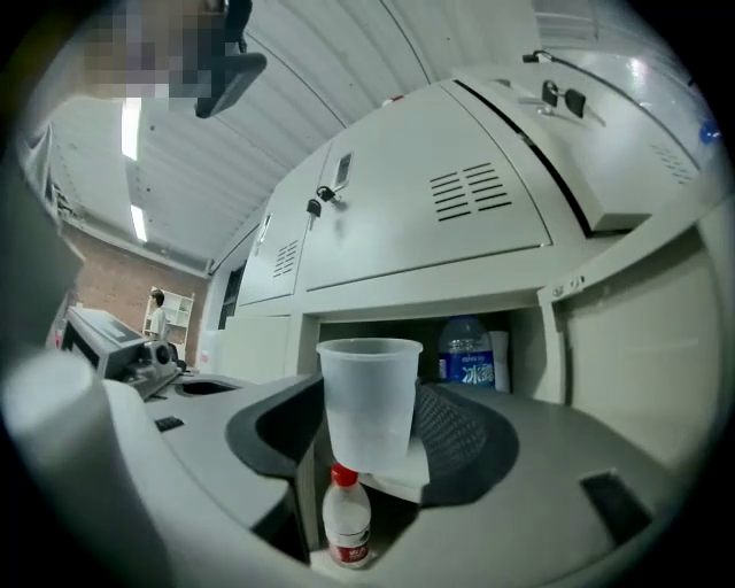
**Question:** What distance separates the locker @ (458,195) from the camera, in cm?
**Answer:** 13.9

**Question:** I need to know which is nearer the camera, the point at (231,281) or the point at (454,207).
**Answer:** point at (454,207)

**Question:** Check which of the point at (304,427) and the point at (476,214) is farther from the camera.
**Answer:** point at (476,214)

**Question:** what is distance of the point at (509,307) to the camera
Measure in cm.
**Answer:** 11.6

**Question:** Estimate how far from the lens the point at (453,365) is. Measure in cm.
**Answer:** 17.0

